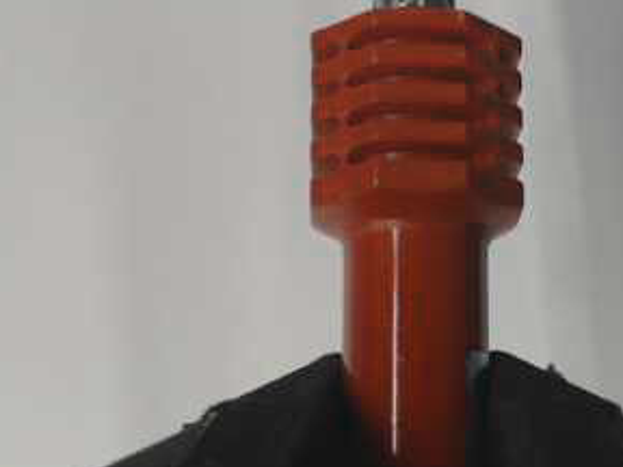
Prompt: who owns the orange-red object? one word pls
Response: Unknown

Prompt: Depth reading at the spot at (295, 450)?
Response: 11.1 centimetres

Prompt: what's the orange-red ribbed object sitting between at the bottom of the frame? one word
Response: Fingers

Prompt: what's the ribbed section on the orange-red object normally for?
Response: It gives a better grip so it doesn't slip when held.

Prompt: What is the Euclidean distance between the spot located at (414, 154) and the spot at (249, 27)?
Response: 7.7 centimetres

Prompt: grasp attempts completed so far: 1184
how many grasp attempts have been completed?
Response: 1184 grasp attempts

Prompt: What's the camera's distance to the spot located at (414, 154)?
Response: 14.9 centimetres

